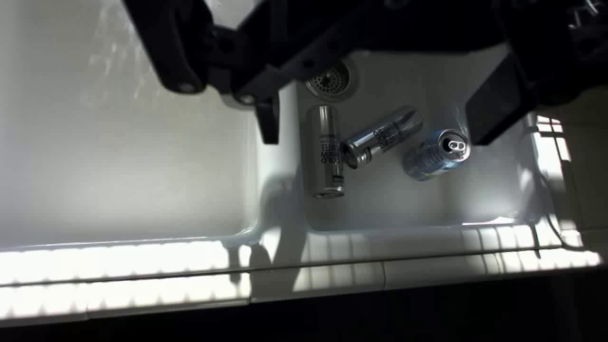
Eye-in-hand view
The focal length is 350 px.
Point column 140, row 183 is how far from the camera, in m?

0.277m

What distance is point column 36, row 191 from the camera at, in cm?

26.0cm

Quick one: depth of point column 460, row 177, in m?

0.346m

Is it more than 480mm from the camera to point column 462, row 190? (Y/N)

N

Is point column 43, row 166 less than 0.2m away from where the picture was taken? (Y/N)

N

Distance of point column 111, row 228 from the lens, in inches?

10.4in

